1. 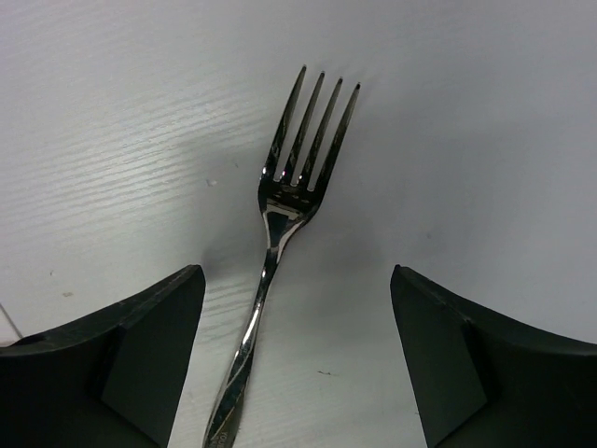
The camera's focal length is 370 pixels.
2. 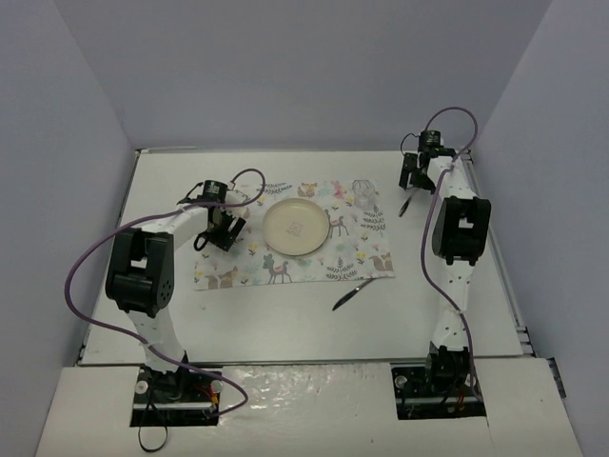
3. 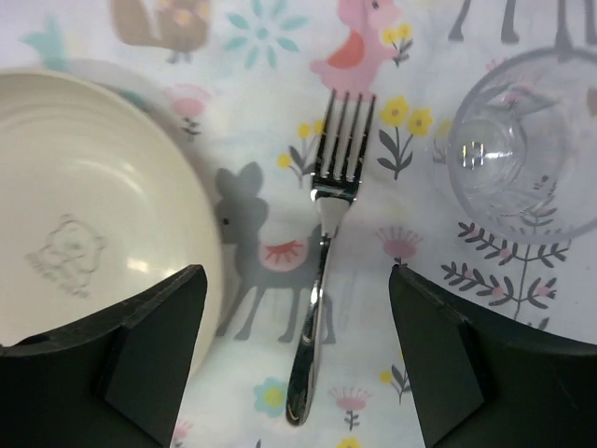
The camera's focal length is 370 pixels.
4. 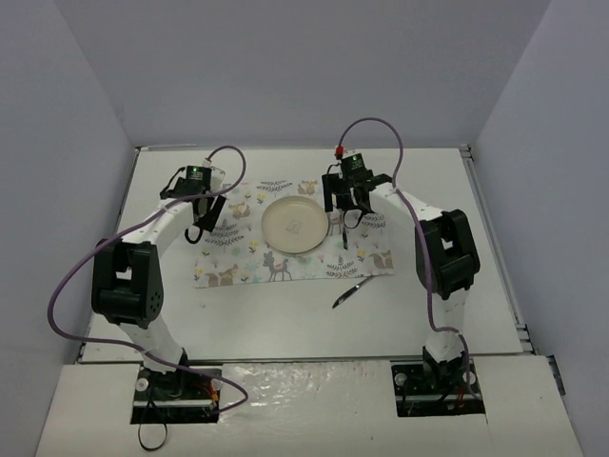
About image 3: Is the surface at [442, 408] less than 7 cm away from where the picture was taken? no
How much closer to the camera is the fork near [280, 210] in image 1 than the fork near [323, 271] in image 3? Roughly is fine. 5 cm
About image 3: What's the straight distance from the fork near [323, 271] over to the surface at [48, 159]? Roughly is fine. approximately 17 cm
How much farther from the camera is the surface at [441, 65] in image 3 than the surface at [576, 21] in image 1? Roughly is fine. 4 cm
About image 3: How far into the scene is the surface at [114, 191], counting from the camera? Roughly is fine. approximately 20 cm
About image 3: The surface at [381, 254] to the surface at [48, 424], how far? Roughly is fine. approximately 16 cm
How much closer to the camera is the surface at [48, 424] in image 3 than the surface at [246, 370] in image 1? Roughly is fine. 11 cm
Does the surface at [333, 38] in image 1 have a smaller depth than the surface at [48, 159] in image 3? yes
